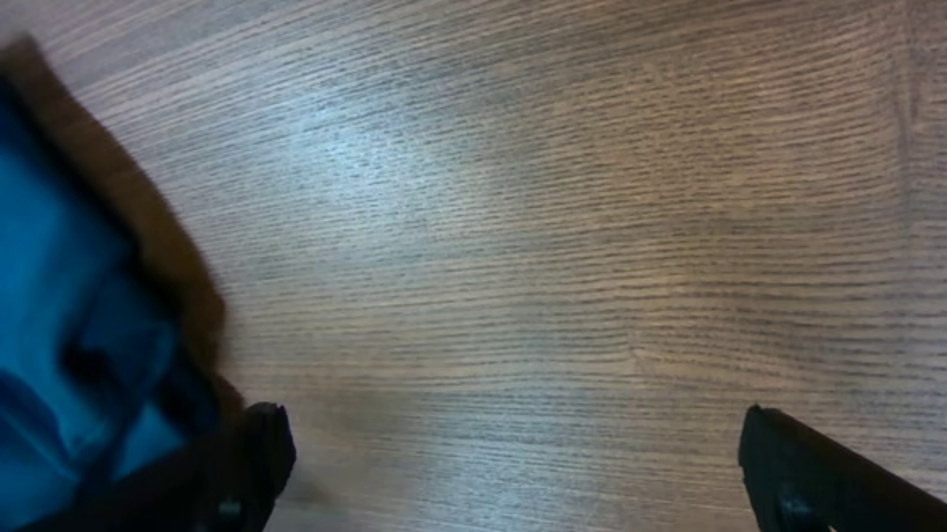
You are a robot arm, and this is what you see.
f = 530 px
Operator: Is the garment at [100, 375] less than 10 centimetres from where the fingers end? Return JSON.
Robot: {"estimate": false}
